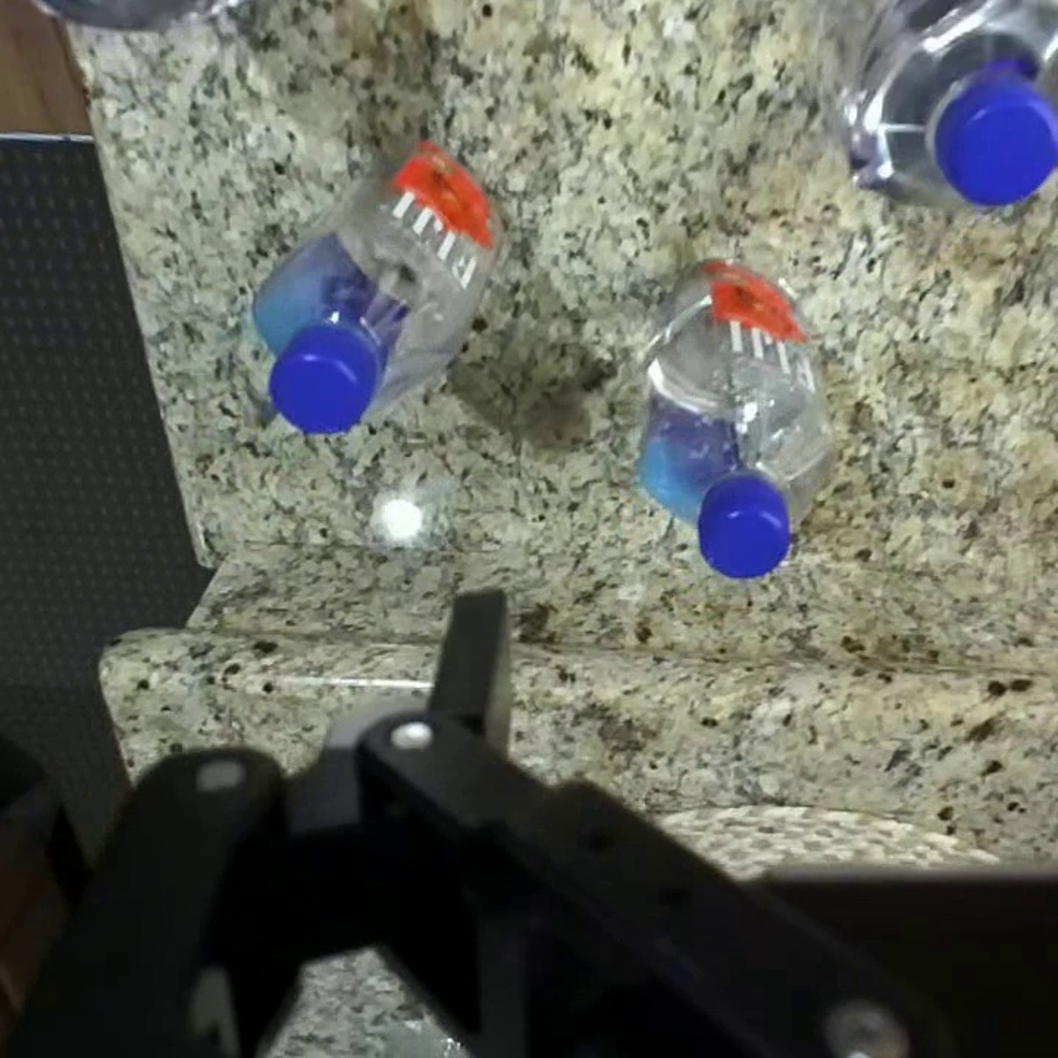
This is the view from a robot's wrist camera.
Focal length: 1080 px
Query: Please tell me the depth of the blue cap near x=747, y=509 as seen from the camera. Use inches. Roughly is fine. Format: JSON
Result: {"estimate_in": 14}
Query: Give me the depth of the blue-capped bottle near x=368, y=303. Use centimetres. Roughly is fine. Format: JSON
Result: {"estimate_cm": 35}
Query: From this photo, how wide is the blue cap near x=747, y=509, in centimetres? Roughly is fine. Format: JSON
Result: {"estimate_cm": 3}
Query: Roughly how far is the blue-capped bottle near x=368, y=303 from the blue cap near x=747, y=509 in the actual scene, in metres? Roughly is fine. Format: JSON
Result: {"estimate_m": 0.14}
